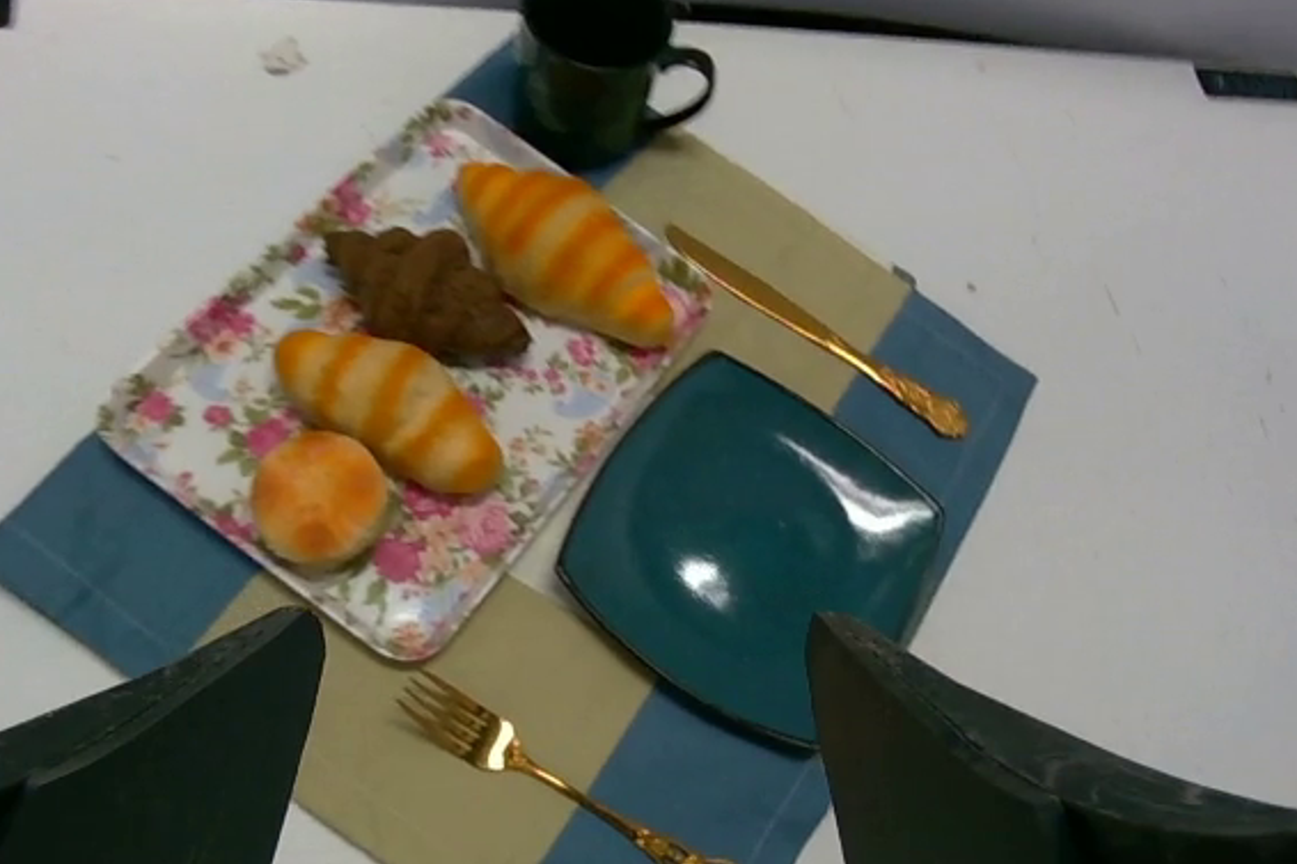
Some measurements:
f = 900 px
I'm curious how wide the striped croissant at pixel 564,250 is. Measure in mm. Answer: 78mm wide.
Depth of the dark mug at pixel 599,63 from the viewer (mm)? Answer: About 543mm from the camera.
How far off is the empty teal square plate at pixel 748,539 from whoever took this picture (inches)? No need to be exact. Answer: The empty teal square plate at pixel 748,539 sits about 19in away.
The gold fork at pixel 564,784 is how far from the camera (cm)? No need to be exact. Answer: Looks like 44cm.
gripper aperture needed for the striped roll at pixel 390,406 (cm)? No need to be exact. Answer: Close to 6cm.
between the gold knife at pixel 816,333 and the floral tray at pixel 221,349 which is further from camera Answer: My answer is the gold knife.
